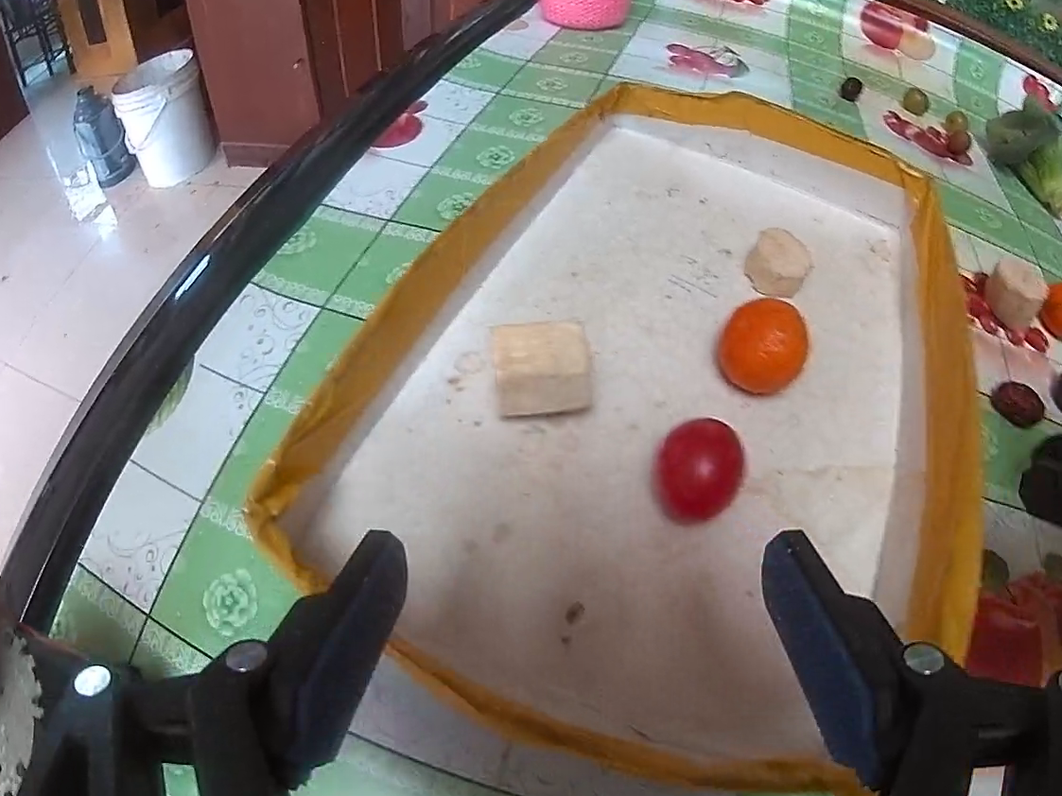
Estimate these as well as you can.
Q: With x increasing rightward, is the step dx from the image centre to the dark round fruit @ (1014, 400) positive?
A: Yes.
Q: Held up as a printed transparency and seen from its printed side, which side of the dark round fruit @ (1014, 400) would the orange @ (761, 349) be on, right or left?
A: Left.
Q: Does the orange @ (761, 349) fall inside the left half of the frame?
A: No.
